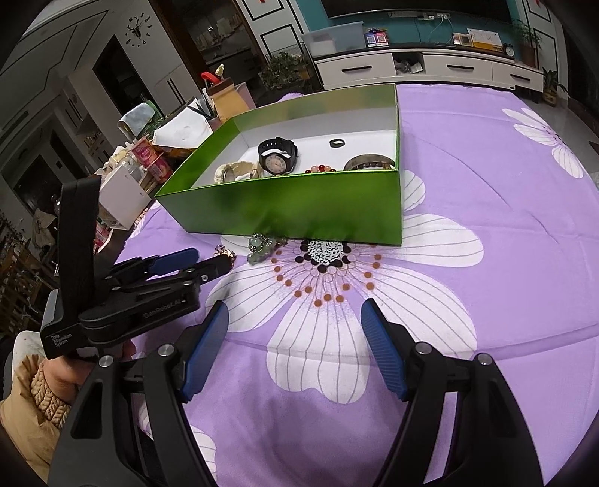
- At what distance from the camera does the green box seen at (300,210) appear, in mm? A rough figure will do.
- 180 mm
- Between the black watch seen at (278,156) and the cream watch seen at (234,171), what's the distance, in mm? A rough figure will do.
- 76 mm
- Estimate the camera's range to the cream watch seen at (234,171). Give it in mm. A rough figure will do.
- 312 mm
- What is the distance between the camera and point (297,283), in mm? A rough figure will do.
- 188 mm
